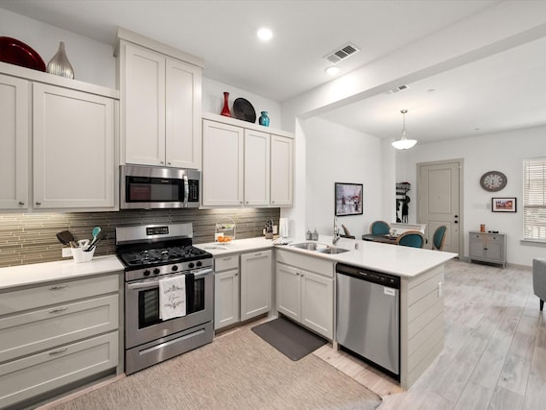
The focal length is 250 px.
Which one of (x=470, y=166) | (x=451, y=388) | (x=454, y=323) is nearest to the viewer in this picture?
(x=451, y=388)

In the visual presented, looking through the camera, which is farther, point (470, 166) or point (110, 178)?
point (470, 166)

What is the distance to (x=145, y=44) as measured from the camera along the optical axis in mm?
2424

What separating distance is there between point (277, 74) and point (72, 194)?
243 centimetres

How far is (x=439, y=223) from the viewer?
6298mm

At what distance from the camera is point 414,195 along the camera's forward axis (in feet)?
22.4

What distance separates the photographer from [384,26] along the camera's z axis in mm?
2113

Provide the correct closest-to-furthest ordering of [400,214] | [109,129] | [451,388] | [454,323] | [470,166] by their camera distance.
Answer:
1. [451,388]
2. [109,129]
3. [454,323]
4. [470,166]
5. [400,214]

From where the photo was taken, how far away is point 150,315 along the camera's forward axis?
2.25m

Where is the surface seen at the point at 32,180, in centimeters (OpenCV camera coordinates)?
(-184, -18, 202)

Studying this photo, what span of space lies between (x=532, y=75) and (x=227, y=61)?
3.60 metres

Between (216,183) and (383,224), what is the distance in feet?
12.8

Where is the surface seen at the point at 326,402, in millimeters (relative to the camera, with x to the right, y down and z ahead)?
(400, 1449, 1823)

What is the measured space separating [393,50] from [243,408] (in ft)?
11.0

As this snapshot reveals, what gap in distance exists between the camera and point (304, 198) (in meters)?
3.74

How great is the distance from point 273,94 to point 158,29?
1.65 metres

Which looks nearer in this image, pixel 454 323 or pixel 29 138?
pixel 29 138

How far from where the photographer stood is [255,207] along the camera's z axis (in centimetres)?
345

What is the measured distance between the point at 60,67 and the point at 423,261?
3.49 m

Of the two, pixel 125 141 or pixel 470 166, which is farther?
pixel 470 166

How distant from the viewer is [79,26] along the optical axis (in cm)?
231

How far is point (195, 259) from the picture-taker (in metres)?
2.46

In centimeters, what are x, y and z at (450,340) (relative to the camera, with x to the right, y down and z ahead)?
(187, 142, 255)
